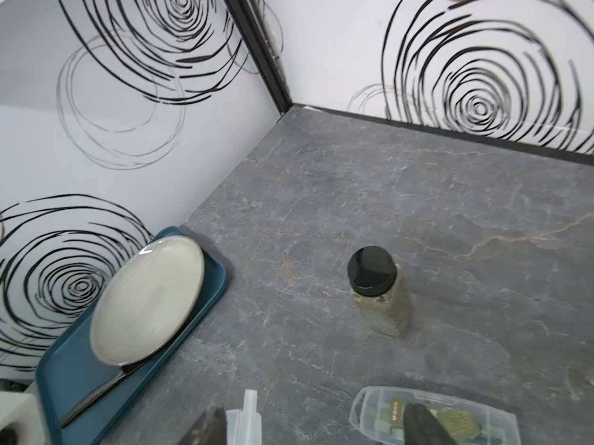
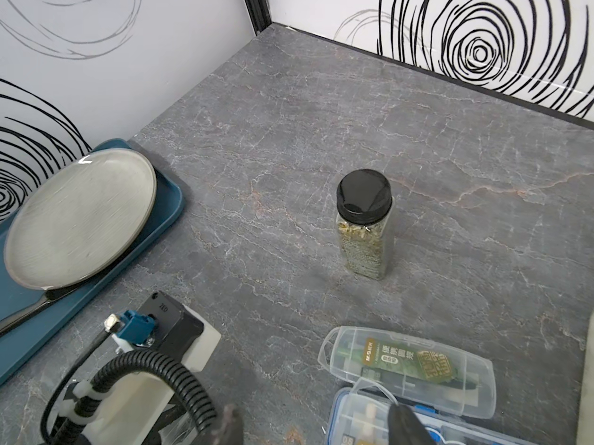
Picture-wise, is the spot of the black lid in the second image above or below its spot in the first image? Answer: above
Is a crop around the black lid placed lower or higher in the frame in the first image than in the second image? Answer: lower
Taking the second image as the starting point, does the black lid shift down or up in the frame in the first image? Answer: down
